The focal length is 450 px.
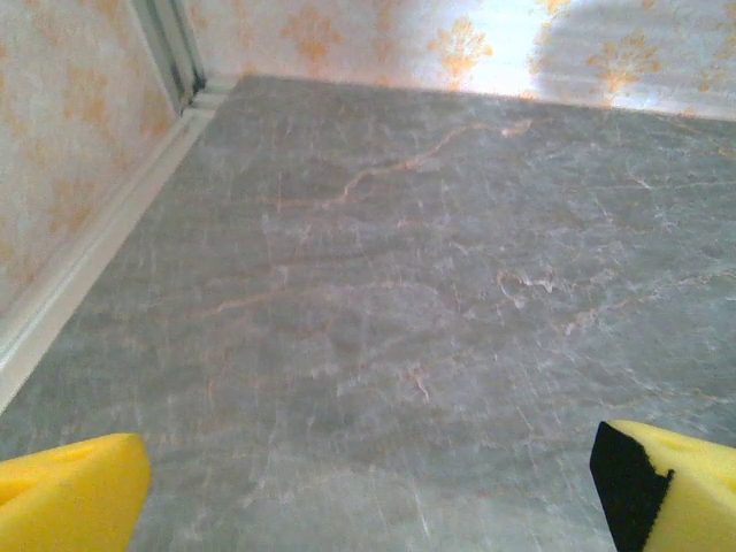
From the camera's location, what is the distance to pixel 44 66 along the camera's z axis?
1.133ft

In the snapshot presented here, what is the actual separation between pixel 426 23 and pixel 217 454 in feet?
1.267

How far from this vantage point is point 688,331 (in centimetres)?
26.9

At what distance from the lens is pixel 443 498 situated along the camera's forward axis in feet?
0.717

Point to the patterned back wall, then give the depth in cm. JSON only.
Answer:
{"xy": [482, 45], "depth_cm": 40.6}

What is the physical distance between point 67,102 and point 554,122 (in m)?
0.417

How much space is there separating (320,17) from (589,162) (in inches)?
10.87

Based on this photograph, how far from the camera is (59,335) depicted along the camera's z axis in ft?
0.922

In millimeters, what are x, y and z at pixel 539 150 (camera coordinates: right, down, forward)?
(149, -106, 377)

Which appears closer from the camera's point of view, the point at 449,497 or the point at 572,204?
the point at 449,497

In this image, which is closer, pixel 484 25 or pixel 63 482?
pixel 63 482

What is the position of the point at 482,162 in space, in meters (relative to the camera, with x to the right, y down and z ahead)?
(0.098, -0.094, 0.370)

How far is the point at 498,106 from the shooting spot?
418mm

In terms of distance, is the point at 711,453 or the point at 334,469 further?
the point at 334,469

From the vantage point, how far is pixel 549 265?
0.303 meters

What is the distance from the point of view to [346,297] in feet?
0.959

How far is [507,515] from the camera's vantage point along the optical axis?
213 millimetres
